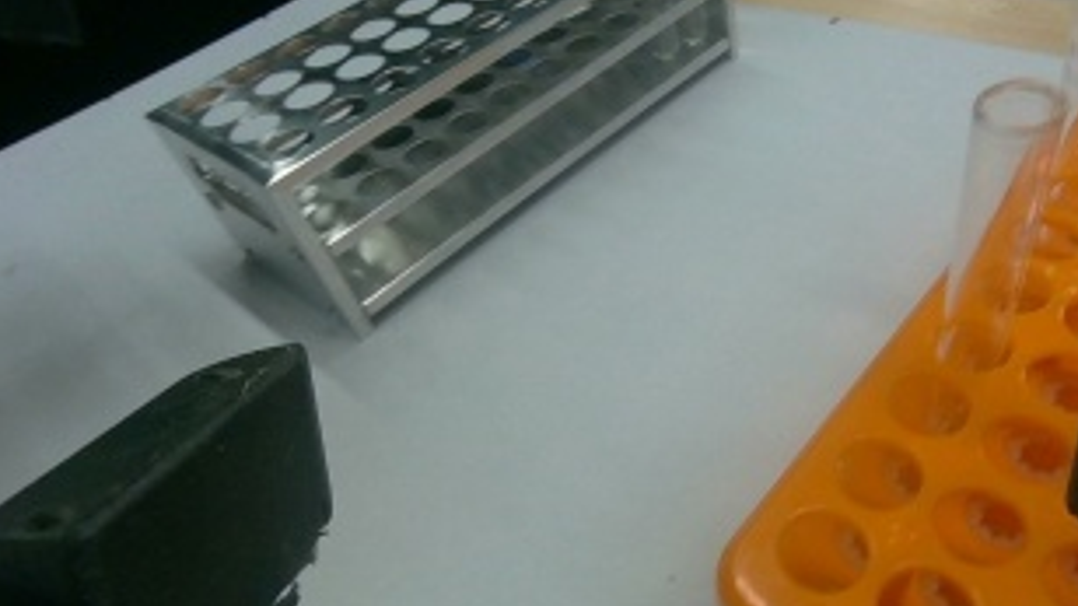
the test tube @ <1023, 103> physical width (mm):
14
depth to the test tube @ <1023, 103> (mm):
132
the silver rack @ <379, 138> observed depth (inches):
11.4
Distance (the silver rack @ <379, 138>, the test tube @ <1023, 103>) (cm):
23.3
